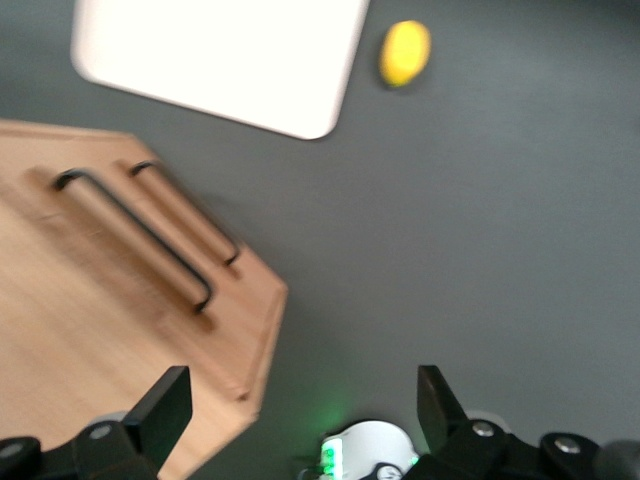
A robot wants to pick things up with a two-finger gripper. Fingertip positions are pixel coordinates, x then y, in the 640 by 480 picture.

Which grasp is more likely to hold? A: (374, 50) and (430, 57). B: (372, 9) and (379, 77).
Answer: A

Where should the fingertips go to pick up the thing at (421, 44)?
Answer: [[377, 49], [426, 62]]

